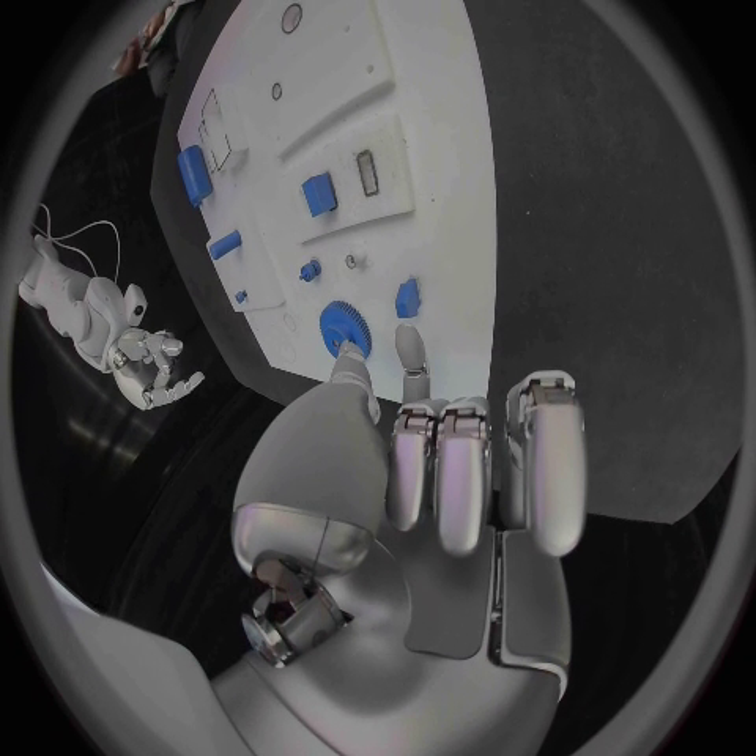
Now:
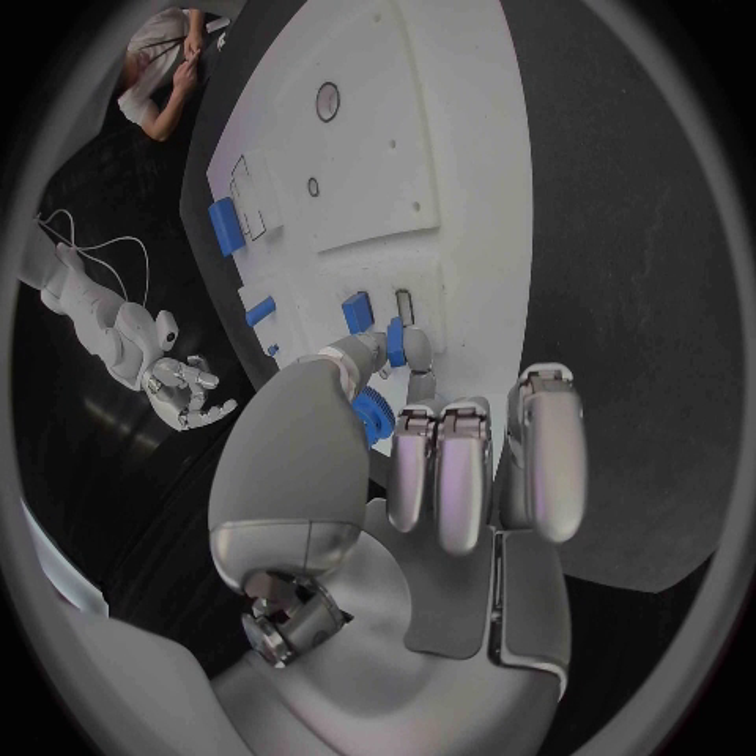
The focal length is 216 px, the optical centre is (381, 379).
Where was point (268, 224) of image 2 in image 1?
[233, 145]
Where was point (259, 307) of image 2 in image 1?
[222, 241]
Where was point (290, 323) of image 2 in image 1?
[256, 253]
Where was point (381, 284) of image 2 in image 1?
[342, 155]
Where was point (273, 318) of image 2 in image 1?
[238, 255]
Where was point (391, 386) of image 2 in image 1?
[364, 292]
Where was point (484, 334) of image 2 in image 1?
[452, 178]
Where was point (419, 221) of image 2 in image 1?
[374, 79]
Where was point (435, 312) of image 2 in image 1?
[397, 163]
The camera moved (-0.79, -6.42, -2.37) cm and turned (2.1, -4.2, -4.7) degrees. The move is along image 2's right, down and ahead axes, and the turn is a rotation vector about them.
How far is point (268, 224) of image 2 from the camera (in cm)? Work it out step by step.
In image 1: (233, 145)
Lens distortion: too large to triangulate
Depth by eye: about 16.4 cm
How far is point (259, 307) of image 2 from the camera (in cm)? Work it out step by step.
In image 1: (222, 241)
Lens distortion: too large to triangulate
Depth by eye: about 22.3 cm
